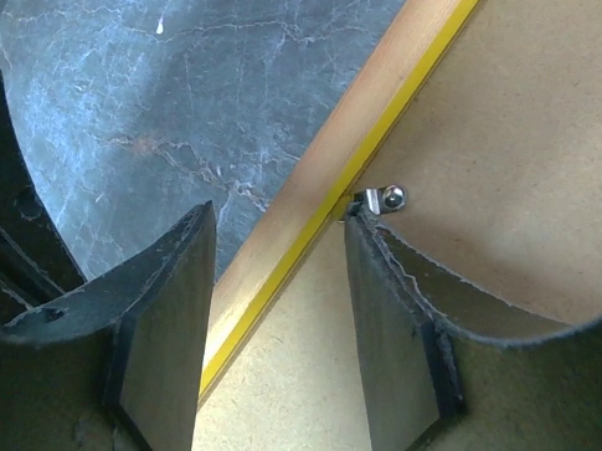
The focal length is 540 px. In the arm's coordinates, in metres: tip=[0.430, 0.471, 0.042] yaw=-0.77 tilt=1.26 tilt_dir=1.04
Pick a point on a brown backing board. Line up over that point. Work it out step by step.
Brown backing board: at (596, 68)
Spot straight below the gripper: (307, 222)
Error right in the picture: about 0.080 m
Error up in the picture: about 0.031 m
Picture right, in the arm's axes = (cos(yaw), sin(yaw)) = (cos(-0.77), sin(-0.77)) = (0.718, -0.696)
Picture up, in the arm's axes = (-sin(yaw), cos(yaw)) = (0.696, 0.718)
Move = error right * picture right + error up * picture up = 0.080 * (0.718, -0.696) + 0.031 * (0.696, 0.718) = (0.079, -0.033) m
Target = tip + move = (0.430, 0.471) + (0.079, -0.033) = (0.509, 0.438) m
Distance to move = sqrt(0.079^2 + (-0.033)^2) = 0.086 m
Lined up already (within 0.02 m)? 0.086 >= 0.02, so no
